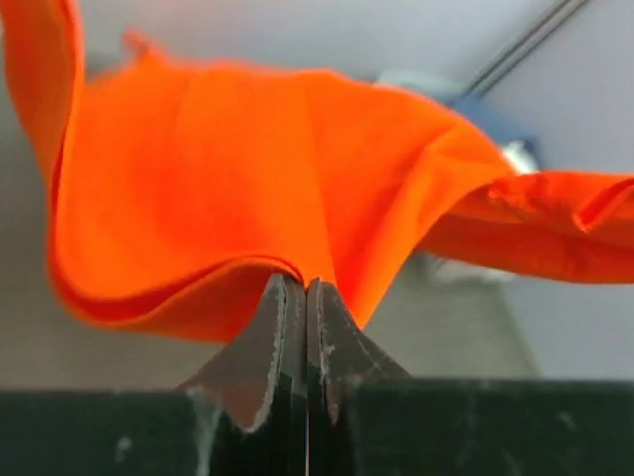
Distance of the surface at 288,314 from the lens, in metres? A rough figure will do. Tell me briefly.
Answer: The camera sees the surface at 288,314 at a depth of 0.11 metres.
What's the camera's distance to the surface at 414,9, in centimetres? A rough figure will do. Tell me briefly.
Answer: The distance from the camera to the surface at 414,9 is 83 centimetres.
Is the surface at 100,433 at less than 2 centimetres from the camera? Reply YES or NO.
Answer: NO
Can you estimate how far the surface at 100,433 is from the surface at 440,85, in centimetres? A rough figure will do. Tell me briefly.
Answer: The Euclidean distance from the surface at 440,85 to the surface at 100,433 measures 102 centimetres.
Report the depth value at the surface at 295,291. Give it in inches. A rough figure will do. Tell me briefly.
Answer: From the viewpoint of this photo, the surface at 295,291 is 5 inches away.
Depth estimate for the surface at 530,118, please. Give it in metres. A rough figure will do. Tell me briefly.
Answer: The distance from the camera to the surface at 530,118 is 0.97 metres.
